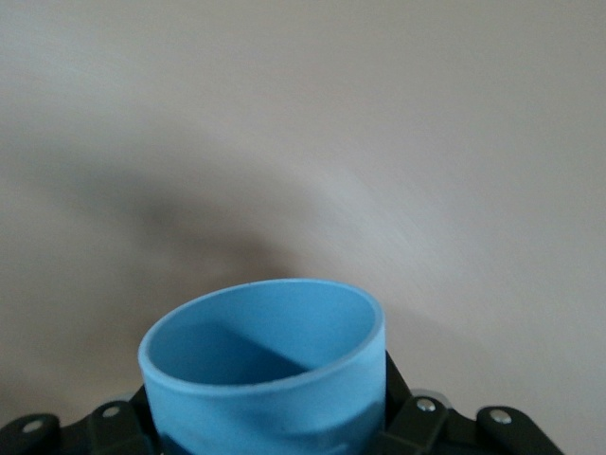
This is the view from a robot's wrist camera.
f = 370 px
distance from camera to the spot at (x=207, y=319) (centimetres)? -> 14.9 cm
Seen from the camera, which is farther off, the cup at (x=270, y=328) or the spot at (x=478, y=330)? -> the spot at (x=478, y=330)
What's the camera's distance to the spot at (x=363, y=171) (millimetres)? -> 208 mm
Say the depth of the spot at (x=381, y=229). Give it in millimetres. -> 211 mm
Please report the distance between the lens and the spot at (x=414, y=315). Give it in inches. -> 8.5 in
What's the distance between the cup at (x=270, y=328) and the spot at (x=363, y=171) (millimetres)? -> 102 mm
